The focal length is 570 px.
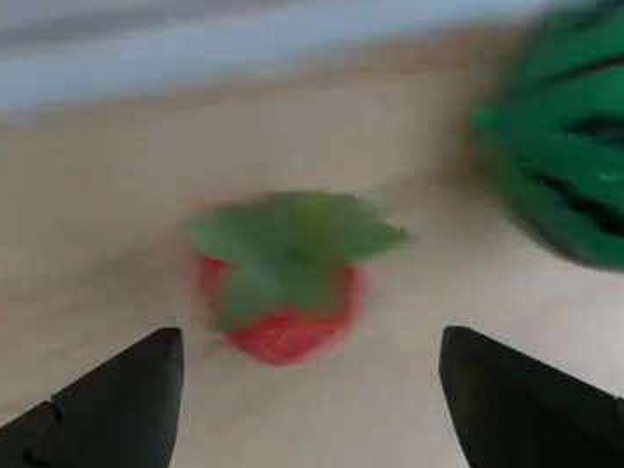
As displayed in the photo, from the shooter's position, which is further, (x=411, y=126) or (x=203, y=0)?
(x=411, y=126)

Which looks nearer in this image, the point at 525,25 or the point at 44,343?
the point at 44,343

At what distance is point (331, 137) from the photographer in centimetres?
12.7

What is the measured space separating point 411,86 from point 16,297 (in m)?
0.096

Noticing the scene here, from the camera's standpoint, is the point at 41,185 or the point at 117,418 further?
the point at 41,185

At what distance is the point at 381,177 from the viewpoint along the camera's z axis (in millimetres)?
135

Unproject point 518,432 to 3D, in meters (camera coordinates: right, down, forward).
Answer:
(0.029, 0.028, 0.081)

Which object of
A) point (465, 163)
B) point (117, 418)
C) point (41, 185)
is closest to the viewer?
point (117, 418)

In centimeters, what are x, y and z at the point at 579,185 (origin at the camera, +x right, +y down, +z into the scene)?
(4.9, -0.9, 10.8)

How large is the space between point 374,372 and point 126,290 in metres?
0.069

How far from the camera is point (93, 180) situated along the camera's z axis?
10.4 centimetres

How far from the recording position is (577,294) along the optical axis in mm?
179

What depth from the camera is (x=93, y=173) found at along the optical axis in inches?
4.09

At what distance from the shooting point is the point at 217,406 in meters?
0.127

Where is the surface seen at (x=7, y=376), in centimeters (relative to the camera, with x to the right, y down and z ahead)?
(-5.9, 2.7, 10.3)

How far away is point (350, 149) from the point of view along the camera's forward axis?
0.427ft

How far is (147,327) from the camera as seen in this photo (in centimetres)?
11.5

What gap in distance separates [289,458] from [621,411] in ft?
0.286

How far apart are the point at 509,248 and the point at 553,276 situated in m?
0.022

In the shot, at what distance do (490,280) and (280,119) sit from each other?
78 mm

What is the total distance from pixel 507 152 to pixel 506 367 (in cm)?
4.8

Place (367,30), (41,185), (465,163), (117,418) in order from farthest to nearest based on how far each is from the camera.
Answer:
(465,163), (367,30), (41,185), (117,418)

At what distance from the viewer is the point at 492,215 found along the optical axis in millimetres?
155
